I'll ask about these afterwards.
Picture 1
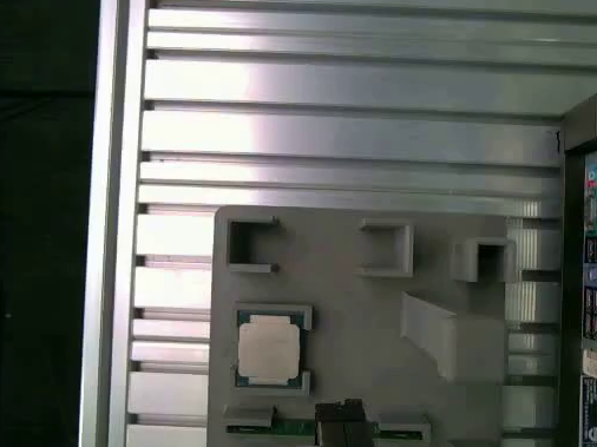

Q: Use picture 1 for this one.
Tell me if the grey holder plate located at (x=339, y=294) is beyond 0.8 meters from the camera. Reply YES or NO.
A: NO
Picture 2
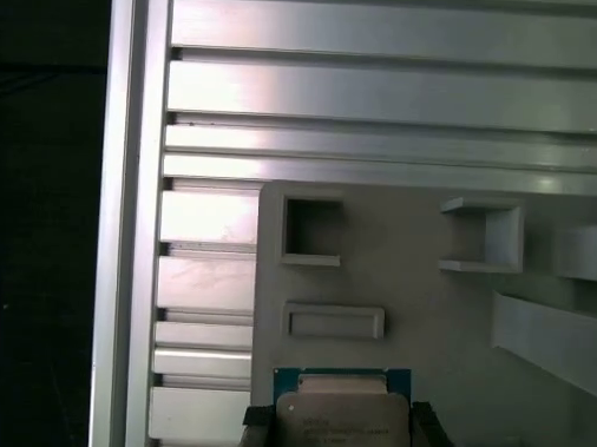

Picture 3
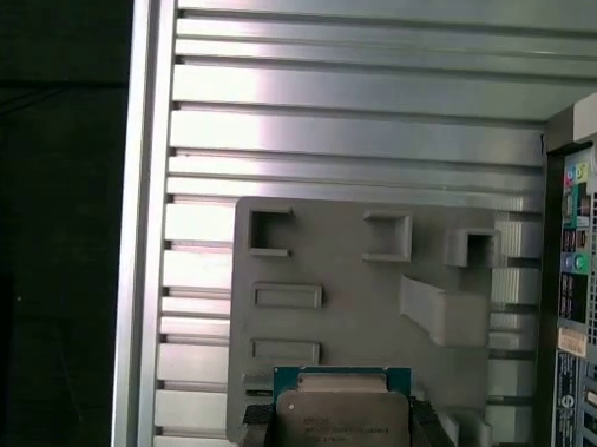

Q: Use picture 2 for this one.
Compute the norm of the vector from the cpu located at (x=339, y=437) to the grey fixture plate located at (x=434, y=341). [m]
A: approximately 0.143 meters
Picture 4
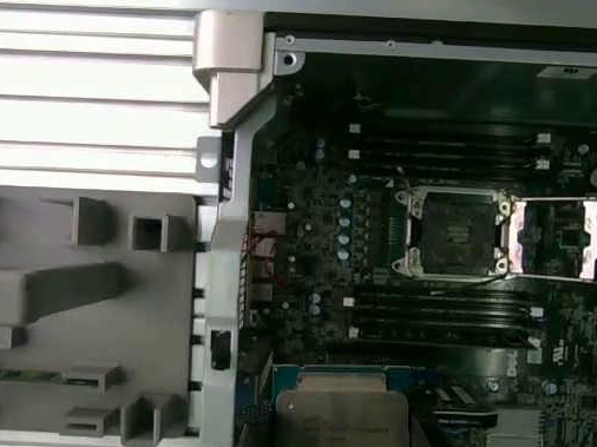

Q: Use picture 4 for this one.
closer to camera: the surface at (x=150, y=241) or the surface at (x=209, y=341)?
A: the surface at (x=209, y=341)
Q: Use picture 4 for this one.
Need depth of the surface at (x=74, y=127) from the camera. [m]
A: approximately 0.412 meters
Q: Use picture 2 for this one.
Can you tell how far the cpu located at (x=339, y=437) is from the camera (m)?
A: approximately 0.146 meters
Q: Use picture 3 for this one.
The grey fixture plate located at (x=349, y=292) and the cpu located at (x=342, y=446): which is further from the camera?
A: the grey fixture plate
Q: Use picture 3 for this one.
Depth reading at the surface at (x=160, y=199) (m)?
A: approximately 0.404 meters
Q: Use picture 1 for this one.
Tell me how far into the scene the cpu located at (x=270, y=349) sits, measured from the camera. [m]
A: approximately 0.330 meters
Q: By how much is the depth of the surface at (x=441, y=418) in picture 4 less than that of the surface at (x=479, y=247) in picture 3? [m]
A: 0.074 meters
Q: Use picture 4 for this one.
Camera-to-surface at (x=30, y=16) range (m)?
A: approximately 0.417 meters
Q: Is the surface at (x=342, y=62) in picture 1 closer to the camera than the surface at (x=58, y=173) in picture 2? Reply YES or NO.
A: YES
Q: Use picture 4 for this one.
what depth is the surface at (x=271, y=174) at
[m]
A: approximately 0.379 meters
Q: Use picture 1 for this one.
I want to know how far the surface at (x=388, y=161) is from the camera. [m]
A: approximately 0.357 meters
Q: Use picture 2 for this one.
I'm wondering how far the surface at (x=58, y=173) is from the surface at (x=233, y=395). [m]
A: approximately 1.047 meters
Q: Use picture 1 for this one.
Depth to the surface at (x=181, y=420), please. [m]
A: approximately 0.350 meters
